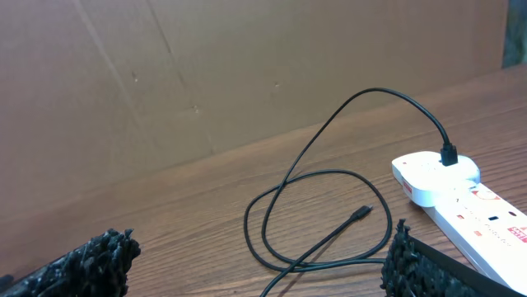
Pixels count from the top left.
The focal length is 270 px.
> how far left or right do the fingers have to go to be in line with the connector at (449, 151)
Reply in plain English.
Roughly 7.7 inches to the right for the connector at (449, 151).
